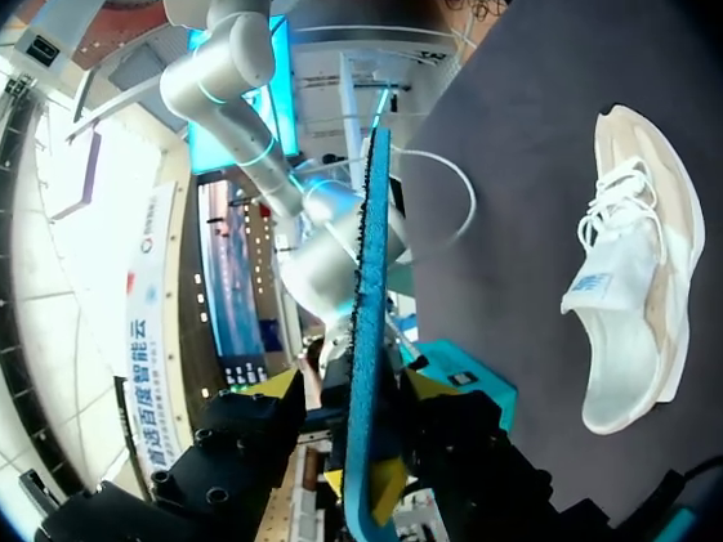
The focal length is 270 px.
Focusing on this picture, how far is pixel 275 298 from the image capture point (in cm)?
631.1

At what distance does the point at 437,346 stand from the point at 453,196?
0.404 m

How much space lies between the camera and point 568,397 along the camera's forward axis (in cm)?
27.7

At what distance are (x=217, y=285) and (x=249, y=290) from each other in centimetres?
81.6

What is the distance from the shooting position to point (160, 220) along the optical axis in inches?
186.91

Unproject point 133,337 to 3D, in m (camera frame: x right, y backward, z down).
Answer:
(-5.143, -4.438, 1.550)

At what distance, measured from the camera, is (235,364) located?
6046mm

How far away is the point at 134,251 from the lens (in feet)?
14.918

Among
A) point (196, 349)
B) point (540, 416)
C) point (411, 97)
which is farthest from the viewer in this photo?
point (196, 349)

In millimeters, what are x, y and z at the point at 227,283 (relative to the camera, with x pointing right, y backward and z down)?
(-3193, -5962, 316)

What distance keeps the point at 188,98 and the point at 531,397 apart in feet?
2.426

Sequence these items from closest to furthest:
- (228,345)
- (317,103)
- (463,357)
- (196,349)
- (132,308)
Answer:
(463,357) < (317,103) < (132,308) < (196,349) < (228,345)

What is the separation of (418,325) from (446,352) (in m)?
0.375

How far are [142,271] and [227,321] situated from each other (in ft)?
7.967

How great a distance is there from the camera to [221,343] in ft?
19.495

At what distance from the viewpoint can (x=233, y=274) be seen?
6.001 meters

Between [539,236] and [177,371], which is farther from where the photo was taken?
[177,371]

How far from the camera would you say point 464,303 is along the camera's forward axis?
634 mm

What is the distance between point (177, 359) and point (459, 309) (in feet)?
20.343

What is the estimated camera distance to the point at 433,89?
80.72 inches

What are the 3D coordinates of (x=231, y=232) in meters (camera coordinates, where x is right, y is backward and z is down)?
(-3.092, -5.933, -0.918)

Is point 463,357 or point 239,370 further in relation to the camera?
point 239,370

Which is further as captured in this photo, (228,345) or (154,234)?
(228,345)
